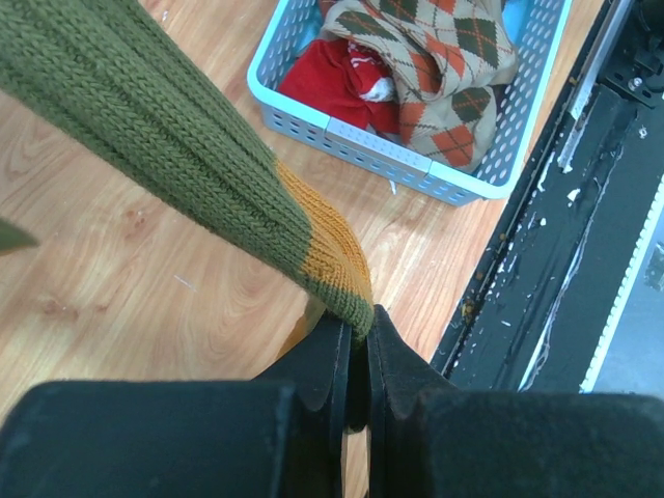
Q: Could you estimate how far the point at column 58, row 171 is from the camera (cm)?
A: 37.3 cm
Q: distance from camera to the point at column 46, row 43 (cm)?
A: 6.1 cm
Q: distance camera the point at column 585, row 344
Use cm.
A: 39.9 cm
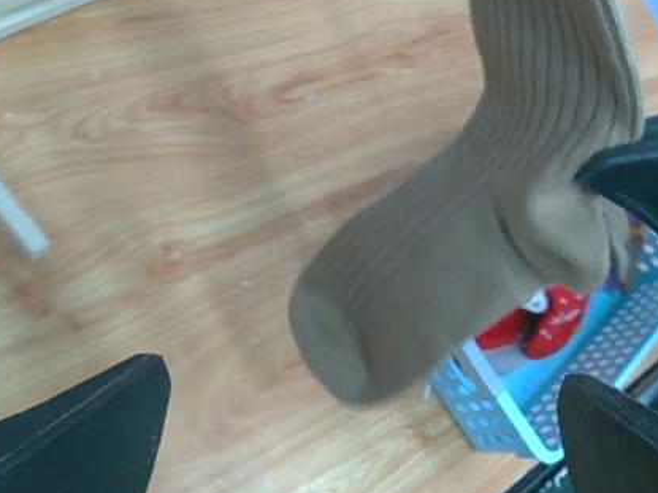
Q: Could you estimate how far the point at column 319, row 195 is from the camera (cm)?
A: 53.4 cm
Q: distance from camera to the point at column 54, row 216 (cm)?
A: 43.9 cm
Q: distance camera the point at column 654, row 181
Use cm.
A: 20.5 cm
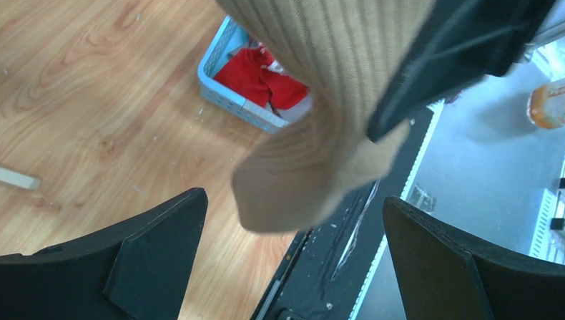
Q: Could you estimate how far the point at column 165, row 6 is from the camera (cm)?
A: 44.1 cm
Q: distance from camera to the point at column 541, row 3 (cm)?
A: 12.1 cm
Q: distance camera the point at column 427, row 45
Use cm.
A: 10.7 cm
